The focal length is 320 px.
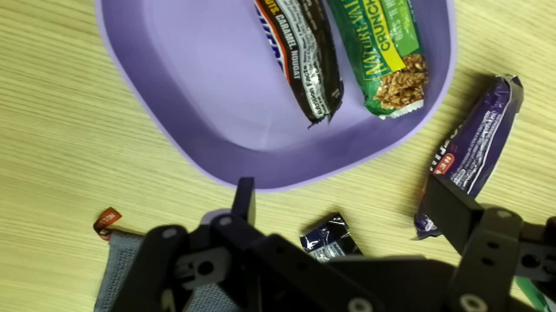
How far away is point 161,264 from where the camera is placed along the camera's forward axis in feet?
0.297

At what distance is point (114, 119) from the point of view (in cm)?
23.4

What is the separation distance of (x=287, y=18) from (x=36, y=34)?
6.48 inches

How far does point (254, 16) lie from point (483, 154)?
17.6cm

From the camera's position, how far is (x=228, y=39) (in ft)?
0.678

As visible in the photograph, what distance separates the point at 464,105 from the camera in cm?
23.0

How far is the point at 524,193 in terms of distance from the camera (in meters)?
0.271

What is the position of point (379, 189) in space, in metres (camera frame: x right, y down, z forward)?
(0.083, 0.032, 0.268)

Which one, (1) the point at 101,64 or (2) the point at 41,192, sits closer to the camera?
(1) the point at 101,64

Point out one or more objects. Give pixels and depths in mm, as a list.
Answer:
- tray (195, 78): 219 mm
- green bar (378, 47): 177 mm
- purple packet (480, 134): 209 mm

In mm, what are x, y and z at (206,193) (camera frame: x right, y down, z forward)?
(-63, 35, 269)

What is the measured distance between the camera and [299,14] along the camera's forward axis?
0.556 feet

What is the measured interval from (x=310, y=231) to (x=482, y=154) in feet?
0.479

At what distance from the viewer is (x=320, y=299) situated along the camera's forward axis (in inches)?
2.79

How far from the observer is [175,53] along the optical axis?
211mm

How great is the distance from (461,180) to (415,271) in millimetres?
168

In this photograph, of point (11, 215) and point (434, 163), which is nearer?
point (434, 163)

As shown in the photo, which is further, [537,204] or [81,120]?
[537,204]
